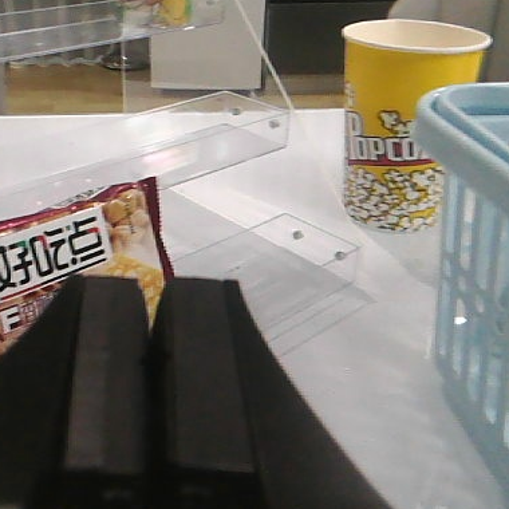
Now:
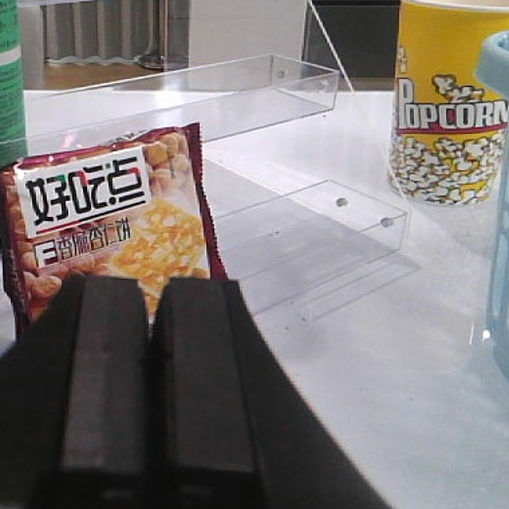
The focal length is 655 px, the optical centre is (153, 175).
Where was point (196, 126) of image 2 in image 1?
[153, 180]
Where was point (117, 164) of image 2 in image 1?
[77, 225]
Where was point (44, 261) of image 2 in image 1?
[9, 326]
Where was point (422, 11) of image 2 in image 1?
[365, 50]
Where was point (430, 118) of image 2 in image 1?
[378, 151]
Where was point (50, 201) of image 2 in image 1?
[12, 267]
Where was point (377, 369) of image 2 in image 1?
[333, 409]
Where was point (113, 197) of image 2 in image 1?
[74, 258]
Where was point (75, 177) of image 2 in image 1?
[36, 242]
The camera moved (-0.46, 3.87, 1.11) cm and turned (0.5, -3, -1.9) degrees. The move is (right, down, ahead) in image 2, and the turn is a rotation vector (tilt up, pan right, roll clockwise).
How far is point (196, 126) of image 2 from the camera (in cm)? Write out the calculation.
Match in image 1: (153, 180)
Lens distortion: small
With the camera's turn undone = (153, 180) rotated by (-0.5, 3, 1.9) degrees = (187, 186)
Disparity in y = 186 − 126 = 60 px
Pixels from centre = 186 − 175 = 11 px
Depth = (focal length × move down − pixels from centre × move ahead) ÷ disparity = (655 × 3.87 − 11 × 1.11) ÷ 60 = (2534.85 − 12.21) ÷ 60 = 2522.64 ÷ 60 = 42.0 cm
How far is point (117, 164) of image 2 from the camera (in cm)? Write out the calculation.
Match in image 1: (77, 225)
Lens distortion: small
With the camera's turn undone = (77, 225) rotated by (-0.5, 3, 1.9) degrees = (110, 229)
Disparity in y = 229 − 164 = 65 px
Pixels from centre = 229 − 175 = 54 px
Depth = (focal length × move down − pixels from centre × move ahead) ÷ disparity = (655 × 3.87 − 54 × 1.11) ÷ 65 = (2534.85 − 59.94) ÷ 65 = 2474.91 ÷ 65 = 38.1 cm
